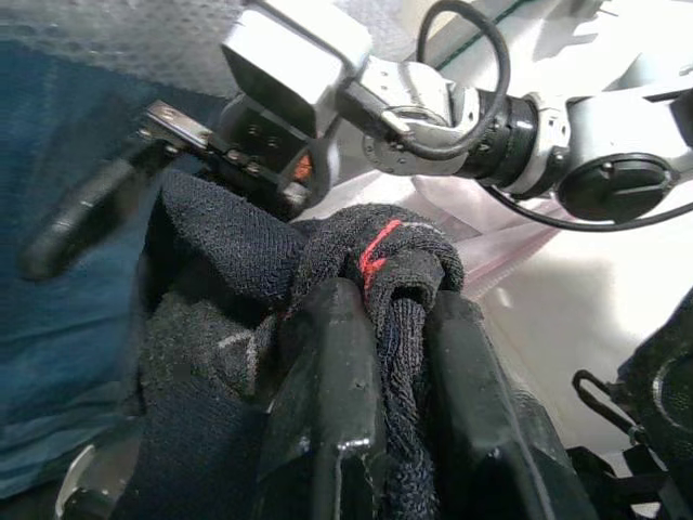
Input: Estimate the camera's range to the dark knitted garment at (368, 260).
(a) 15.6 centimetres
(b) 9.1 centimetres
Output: b
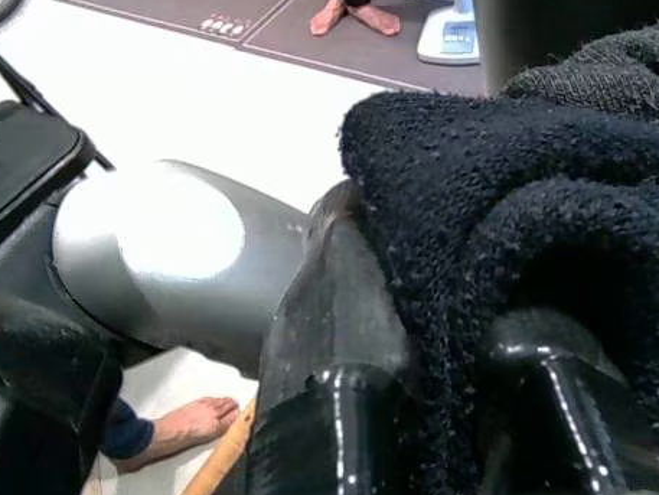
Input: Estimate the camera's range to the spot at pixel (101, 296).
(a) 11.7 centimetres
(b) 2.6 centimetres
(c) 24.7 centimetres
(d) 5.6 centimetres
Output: c
